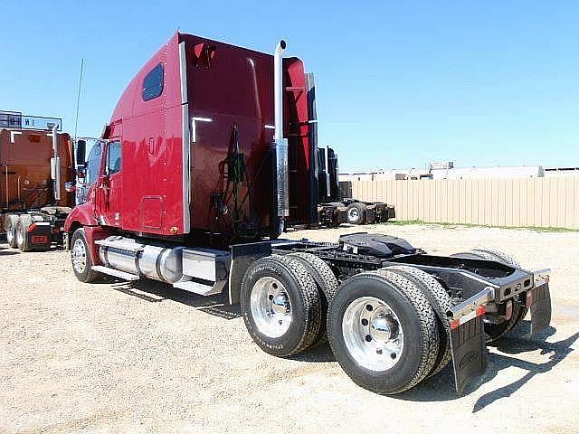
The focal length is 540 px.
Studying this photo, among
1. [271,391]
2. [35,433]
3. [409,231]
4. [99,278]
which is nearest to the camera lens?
[35,433]

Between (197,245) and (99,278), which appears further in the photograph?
(99,278)

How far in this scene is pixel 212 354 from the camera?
219 inches

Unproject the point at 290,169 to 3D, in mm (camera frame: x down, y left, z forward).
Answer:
(-718, -21, 8094)

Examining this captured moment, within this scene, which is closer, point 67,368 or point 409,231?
point 67,368

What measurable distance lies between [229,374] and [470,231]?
19222mm

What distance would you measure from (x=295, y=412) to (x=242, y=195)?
160 inches

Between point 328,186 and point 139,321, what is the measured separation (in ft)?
10.9

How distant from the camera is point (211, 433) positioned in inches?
150

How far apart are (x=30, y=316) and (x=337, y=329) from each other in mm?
4687

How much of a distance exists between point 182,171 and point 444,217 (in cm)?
2333

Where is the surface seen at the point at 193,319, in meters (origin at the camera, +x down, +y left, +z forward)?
(1.35, 1.27, 7.03)

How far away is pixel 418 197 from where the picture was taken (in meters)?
29.2

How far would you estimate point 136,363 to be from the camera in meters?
5.30

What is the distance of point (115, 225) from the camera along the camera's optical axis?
28.8ft

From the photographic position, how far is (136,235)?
29.3 feet

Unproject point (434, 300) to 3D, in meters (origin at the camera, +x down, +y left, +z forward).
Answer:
(0.66, -1.15, 4.25)

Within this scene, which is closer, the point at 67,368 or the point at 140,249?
the point at 67,368

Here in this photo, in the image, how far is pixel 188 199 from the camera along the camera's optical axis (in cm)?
675

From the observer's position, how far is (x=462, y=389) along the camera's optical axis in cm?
411

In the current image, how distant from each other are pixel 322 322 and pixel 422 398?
4.19 feet

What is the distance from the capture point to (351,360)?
4.68 m

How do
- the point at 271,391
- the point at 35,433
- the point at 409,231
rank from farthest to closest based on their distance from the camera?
1. the point at 409,231
2. the point at 271,391
3. the point at 35,433
